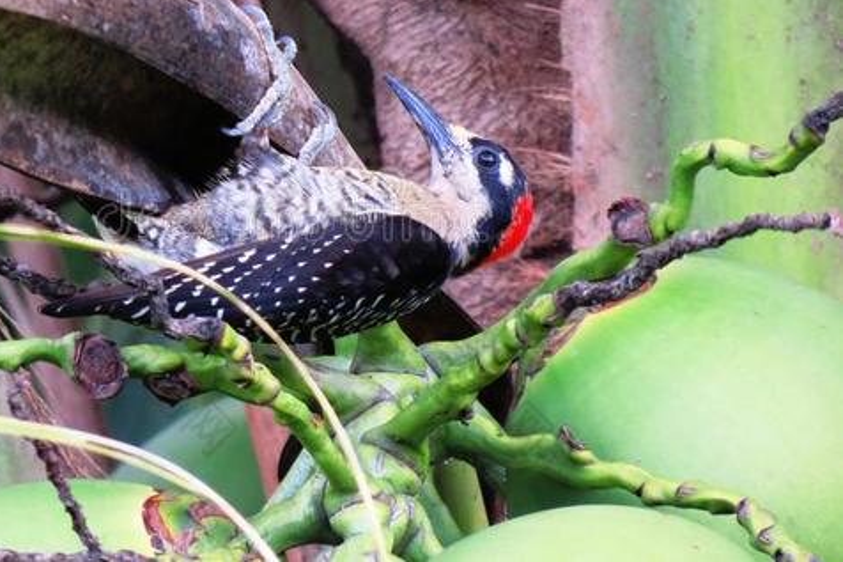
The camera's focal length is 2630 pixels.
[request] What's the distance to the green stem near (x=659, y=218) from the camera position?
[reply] 0.802 metres.
